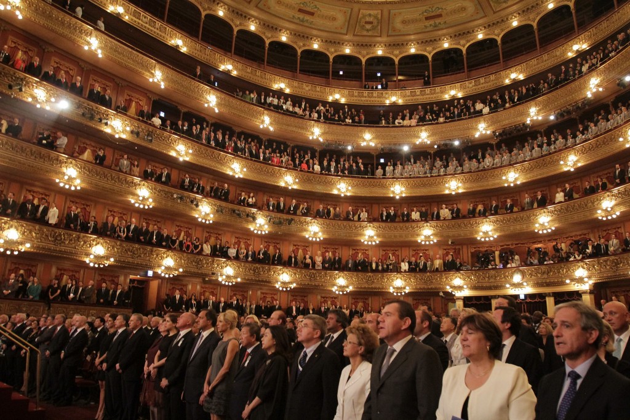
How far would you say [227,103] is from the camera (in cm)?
2181

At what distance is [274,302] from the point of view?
2194 centimetres

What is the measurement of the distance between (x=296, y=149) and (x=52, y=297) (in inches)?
599

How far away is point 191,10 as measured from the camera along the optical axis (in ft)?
77.7

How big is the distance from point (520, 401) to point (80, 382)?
8.63m

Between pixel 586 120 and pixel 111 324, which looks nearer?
pixel 111 324

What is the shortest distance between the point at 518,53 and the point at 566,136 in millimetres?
6581

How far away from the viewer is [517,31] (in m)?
25.6

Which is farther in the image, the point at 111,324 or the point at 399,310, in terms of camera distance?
the point at 111,324

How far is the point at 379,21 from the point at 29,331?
79.6 feet

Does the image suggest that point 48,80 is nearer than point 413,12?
Yes

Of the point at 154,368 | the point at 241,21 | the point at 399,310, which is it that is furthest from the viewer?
the point at 241,21

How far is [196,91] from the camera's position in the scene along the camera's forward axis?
813 inches

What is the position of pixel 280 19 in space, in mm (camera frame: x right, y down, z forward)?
(-2030, -11140, 25516)

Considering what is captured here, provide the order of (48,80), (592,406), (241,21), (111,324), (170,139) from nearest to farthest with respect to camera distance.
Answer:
(592,406) → (111,324) → (48,80) → (170,139) → (241,21)

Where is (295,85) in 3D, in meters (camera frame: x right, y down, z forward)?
(-1.11, -7.14, 25.09)

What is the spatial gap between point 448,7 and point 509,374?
2704cm

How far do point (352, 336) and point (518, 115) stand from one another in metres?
22.0

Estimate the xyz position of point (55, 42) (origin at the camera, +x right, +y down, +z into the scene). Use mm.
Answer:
(-9939, -6399, 16703)

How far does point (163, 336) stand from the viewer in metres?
6.52

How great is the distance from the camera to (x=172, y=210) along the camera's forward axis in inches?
737

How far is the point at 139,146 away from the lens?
18359 millimetres

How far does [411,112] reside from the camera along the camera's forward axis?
87.7 feet
